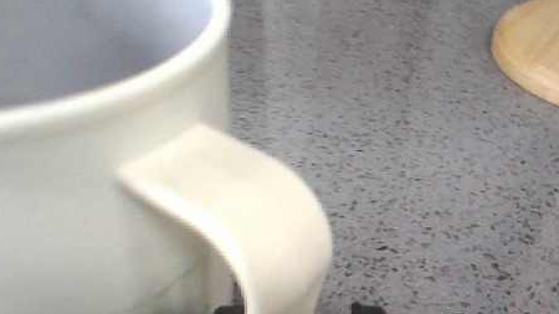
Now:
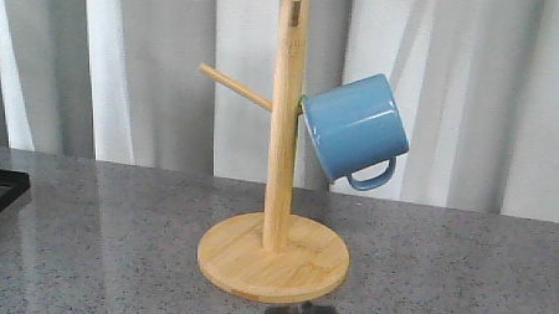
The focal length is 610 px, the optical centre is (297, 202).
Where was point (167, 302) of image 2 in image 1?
[486, 130]
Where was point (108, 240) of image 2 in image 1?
[337, 35]
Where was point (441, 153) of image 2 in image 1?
out of view
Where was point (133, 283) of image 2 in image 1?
[411, 99]
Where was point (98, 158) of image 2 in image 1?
out of view
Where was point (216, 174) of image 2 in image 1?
out of view
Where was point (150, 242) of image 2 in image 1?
[406, 39]
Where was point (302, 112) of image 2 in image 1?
out of view
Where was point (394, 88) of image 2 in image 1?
out of view
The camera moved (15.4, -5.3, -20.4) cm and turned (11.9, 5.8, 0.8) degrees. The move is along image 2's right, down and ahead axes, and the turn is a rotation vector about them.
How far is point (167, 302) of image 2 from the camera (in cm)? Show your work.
Same point in image 1: (486, 130)
Lens distortion: small
Without the rotation = (486, 130) rotated by (-11.9, -5.8, -0.8) degrees = (419, 255)
Disparity in x = 419 − 167 = 252 px
Pixels from centre = 419 − 297 = 122 px
Depth = (focal length × move right − pixels from centre × move ahead) / disparity = (610 × 15.4 − 122 × (-20.4)) / 252 = (9394 − (-2488.8)) / 252 = 11882.8 / 252 = 47.2 cm
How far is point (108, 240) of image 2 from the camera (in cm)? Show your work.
Same point in image 1: (337, 35)
Lens distortion: small
Without the rotation = (337, 35) rotated by (-11.9, -5.8, -0.8) degrees = (273, 166)
Disparity in x = 273 − 108 = 165 px
Pixels from centre = 273 − 297 = -24 px
Depth = (focal length × move right − pixels from centre × move ahead) / disparity = (610 × 15.4 − (-24) × (-20.4)) / 165 = (9394 − 489.6) / 165 = 8904.4 / 165 = 54.0 cm
